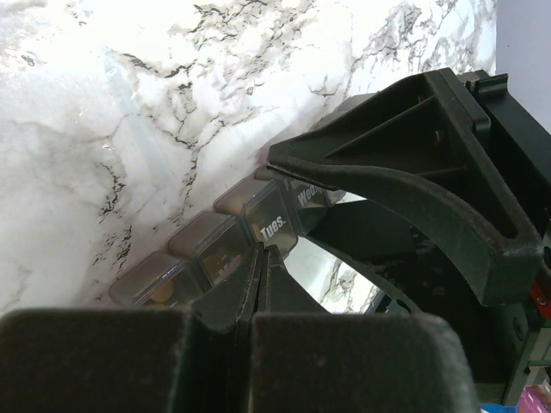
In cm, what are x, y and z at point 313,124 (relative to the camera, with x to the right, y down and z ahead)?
(2.2, -5.3, 20.8)

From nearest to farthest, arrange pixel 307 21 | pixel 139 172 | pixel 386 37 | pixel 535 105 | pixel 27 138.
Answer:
pixel 27 138
pixel 139 172
pixel 307 21
pixel 386 37
pixel 535 105

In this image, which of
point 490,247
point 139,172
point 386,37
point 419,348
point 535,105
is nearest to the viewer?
point 419,348

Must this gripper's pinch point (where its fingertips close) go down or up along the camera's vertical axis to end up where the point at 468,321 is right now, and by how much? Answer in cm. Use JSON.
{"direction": "down", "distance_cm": 2.4}

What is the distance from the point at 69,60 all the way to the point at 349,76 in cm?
17.6

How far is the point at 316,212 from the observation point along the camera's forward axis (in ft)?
0.601

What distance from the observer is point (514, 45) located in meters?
0.541

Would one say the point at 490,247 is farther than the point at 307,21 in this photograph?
No

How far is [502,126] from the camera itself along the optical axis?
114 mm

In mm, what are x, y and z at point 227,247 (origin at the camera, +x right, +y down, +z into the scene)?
(-21, 15, 141)

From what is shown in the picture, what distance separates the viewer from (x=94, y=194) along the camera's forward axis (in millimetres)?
120

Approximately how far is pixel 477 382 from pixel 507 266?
0.064 m

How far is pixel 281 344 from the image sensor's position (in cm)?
3.2

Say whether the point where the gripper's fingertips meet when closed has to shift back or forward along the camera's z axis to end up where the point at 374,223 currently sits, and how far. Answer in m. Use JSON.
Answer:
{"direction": "forward", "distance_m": 0.027}

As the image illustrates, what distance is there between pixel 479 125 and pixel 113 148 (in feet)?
0.415

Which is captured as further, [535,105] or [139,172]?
[535,105]

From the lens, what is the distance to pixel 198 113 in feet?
0.483

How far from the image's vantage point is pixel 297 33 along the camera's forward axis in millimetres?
187

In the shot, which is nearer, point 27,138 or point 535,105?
point 27,138

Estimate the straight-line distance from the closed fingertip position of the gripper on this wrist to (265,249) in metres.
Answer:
0.013

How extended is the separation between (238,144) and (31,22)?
0.089m

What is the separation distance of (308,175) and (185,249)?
0.061 m

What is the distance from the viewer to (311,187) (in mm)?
176

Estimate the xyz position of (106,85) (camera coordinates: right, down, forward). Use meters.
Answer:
(-0.061, -0.044, 0.118)

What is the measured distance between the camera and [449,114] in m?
0.115

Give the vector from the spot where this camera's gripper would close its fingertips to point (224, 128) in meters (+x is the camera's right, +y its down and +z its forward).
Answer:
(-0.019, -0.057, 0.010)
